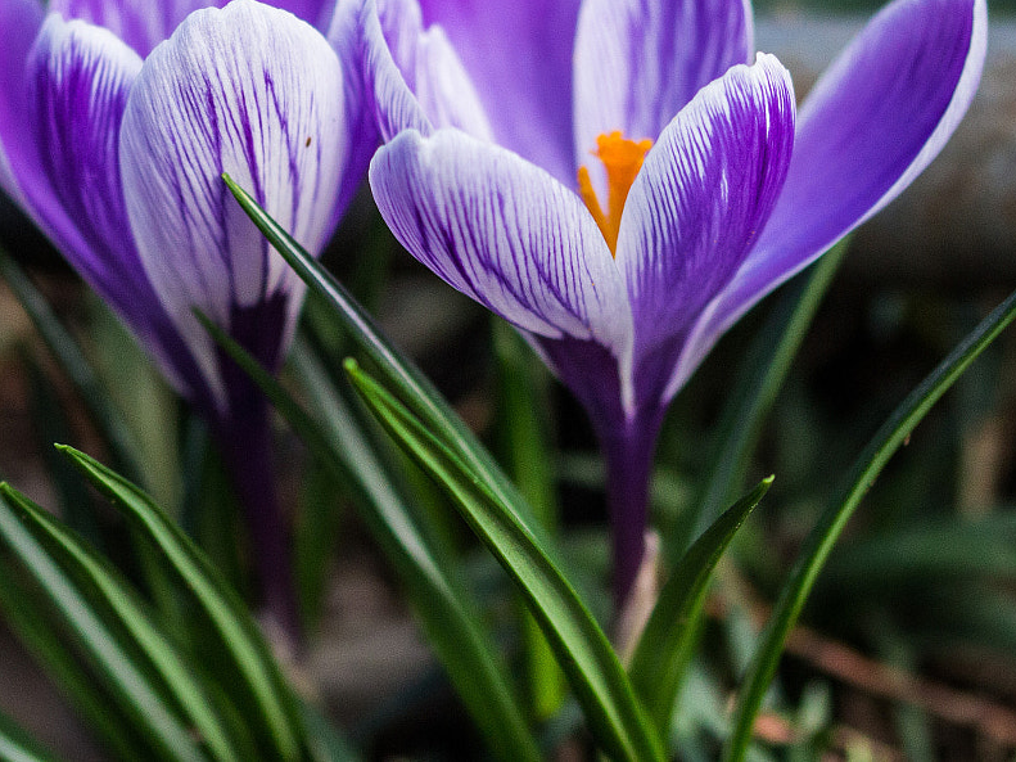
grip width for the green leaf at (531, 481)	0.004 m.
